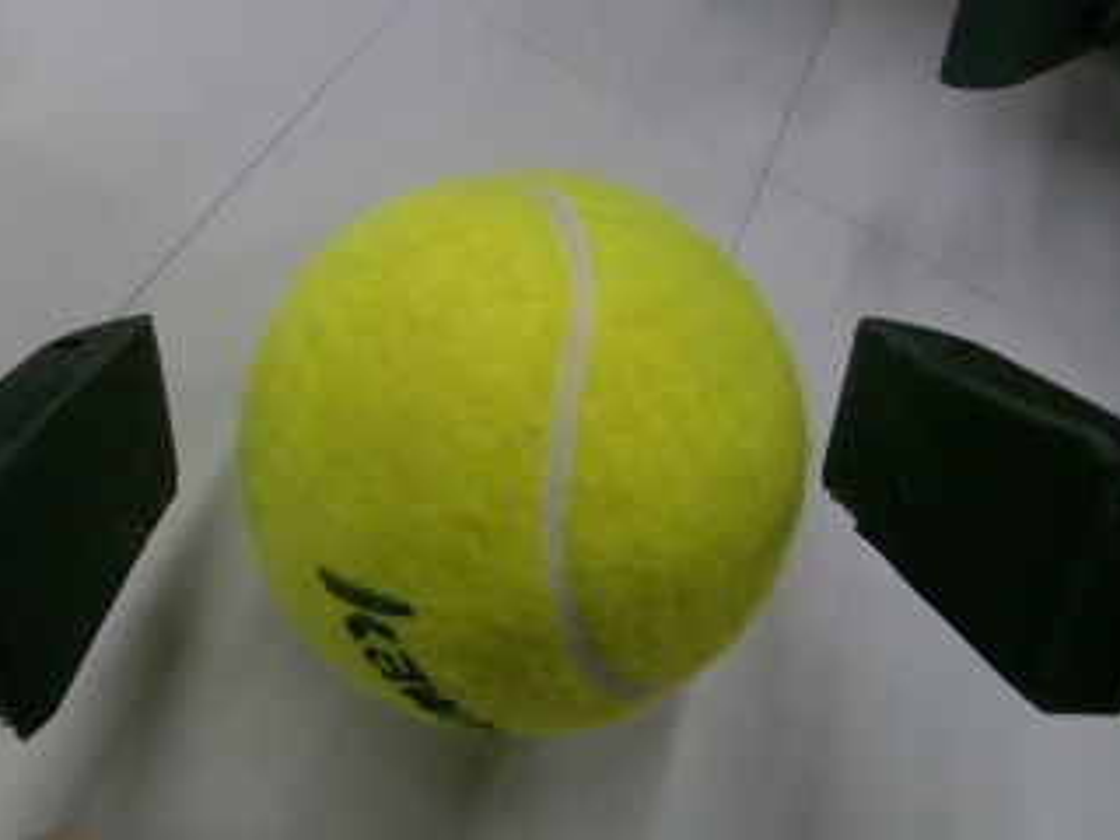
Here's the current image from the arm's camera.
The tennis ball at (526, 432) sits 6.4 cm from the camera.
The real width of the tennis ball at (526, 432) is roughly 5.7 cm.
